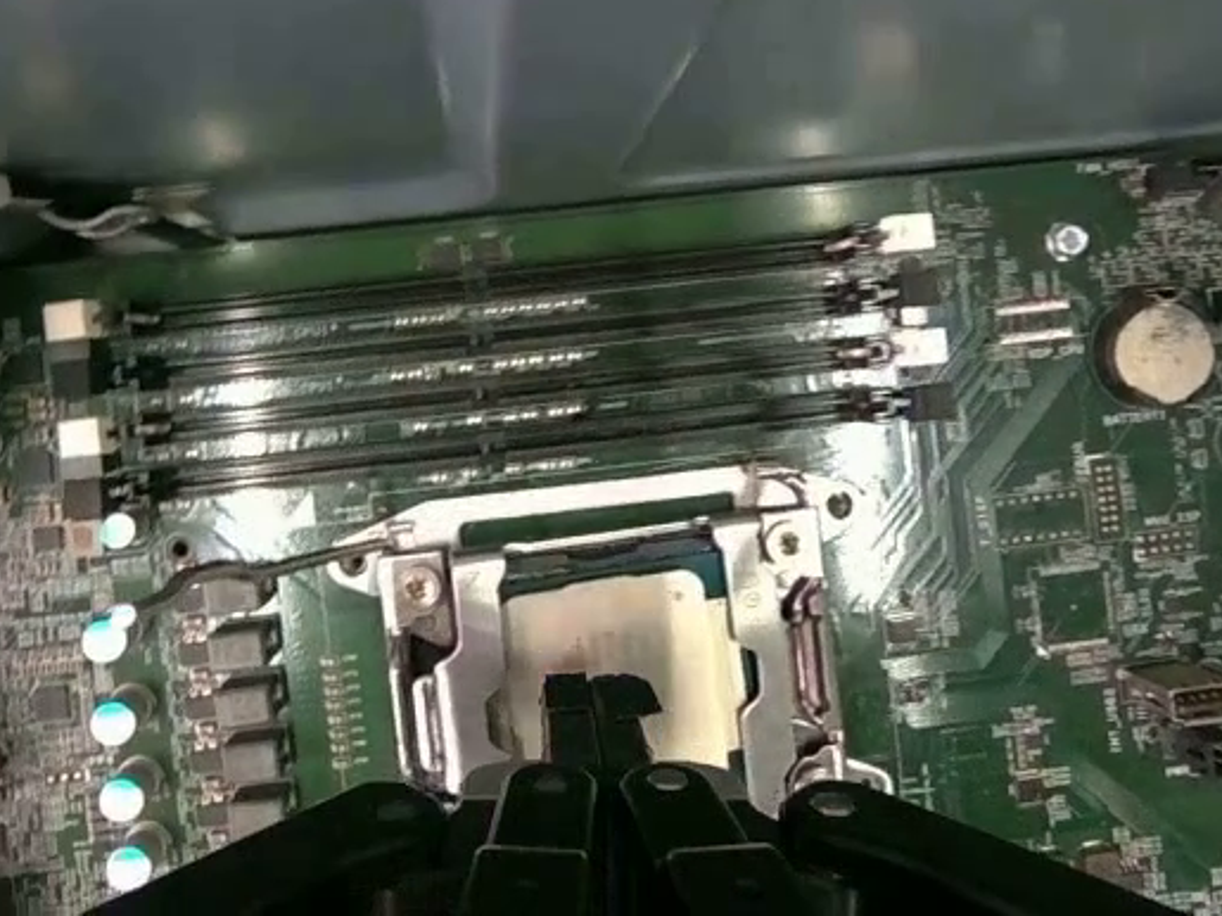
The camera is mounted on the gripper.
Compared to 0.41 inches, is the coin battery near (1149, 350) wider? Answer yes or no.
Yes

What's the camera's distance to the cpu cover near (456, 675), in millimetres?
Approx. 172 millimetres

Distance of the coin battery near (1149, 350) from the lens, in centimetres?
Approx. 18.0 centimetres

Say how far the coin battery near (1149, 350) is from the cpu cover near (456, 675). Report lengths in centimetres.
Approx. 14.6 centimetres

